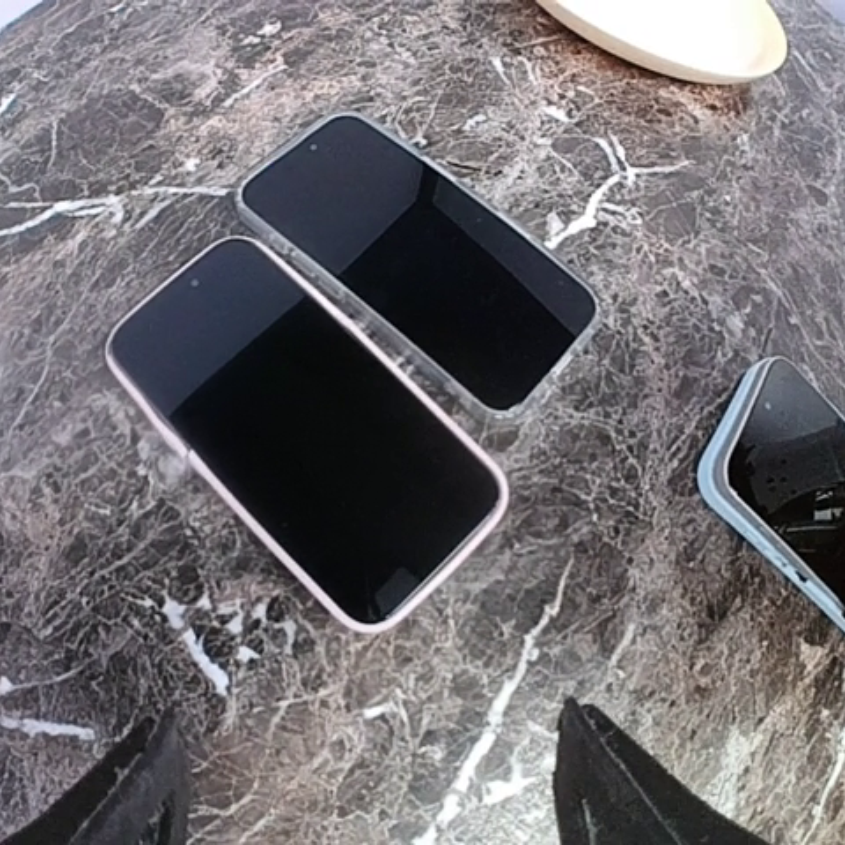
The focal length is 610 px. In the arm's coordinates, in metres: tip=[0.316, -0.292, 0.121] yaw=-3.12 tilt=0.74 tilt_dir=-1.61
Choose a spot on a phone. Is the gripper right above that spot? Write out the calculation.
Phone: at (356, 479)
Going straight down, the gripper lands at: (357, 682)
Gap right in the image ≈ 0.000 m
Gap up in the image ≈ 0.069 m
Image right, in the arm's axes = (cos(yaw), sin(yaw)) = (cos(-3.12), sin(-3.12)) = (-1.000, -0.022)
Image up, in the arm's axes = (-sin(yaw), cos(yaw)) = (0.022, -1.000)
Move = gap right · image right + gap up · image up = 0.000 · (-1.000, -0.022) + 0.069 · (0.022, -1.000) = (0.002, -0.069) m
New position = tip + move = (0.316, -0.292) + (0.002, -0.069) = (0.318, -0.361) m
Distance to move = √(0.002² + (-0.069)²) = 0.069 m
Lined up (within 0.02 m)? 0.069 ≥ 0.02, so no
